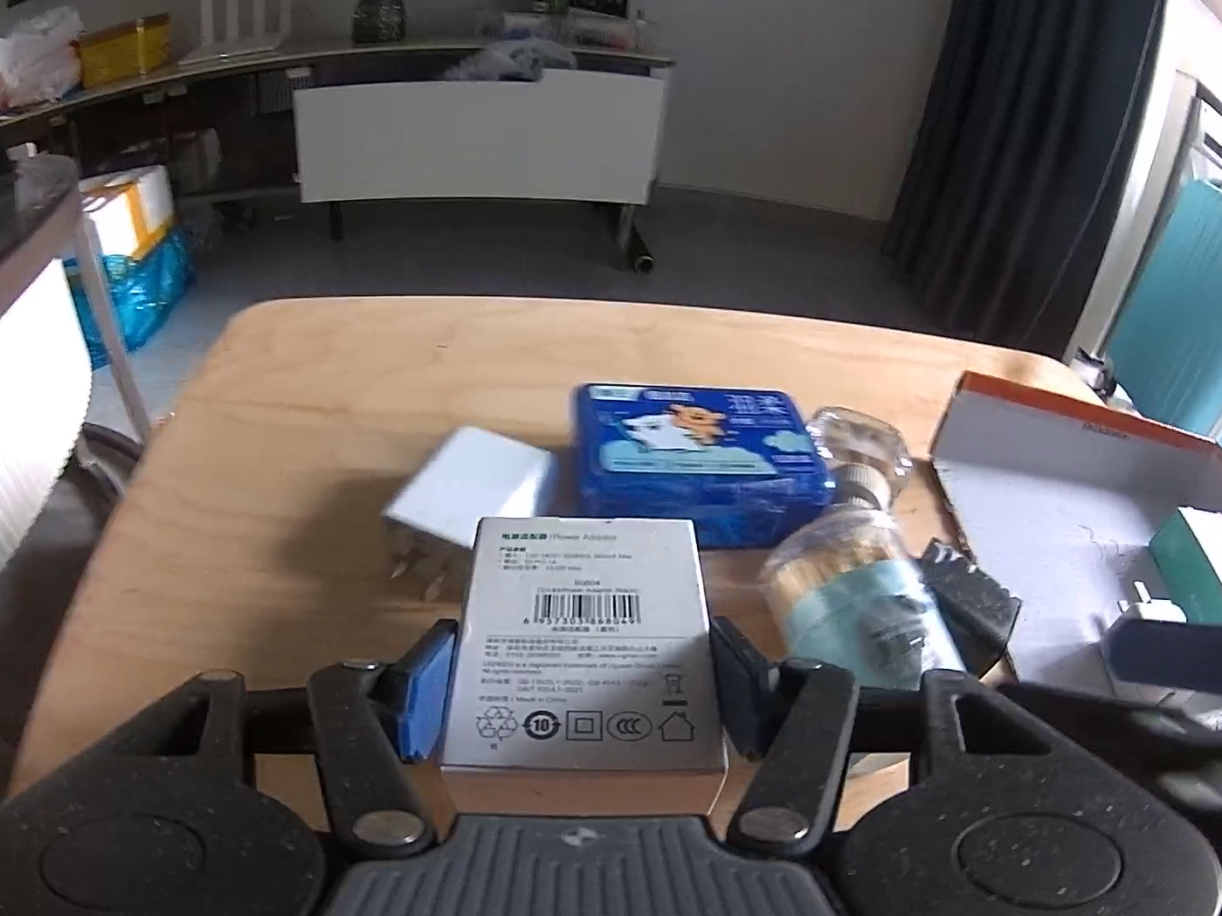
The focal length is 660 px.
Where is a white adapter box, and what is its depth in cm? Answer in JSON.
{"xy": [583, 639], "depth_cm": 14.1}
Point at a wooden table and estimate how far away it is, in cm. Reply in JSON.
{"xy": [308, 428], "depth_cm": 26.5}
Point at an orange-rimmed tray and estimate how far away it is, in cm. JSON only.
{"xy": [1049, 492], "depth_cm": 27.8}
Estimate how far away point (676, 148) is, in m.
1.39
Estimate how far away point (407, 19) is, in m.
1.08
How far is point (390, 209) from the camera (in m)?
1.36
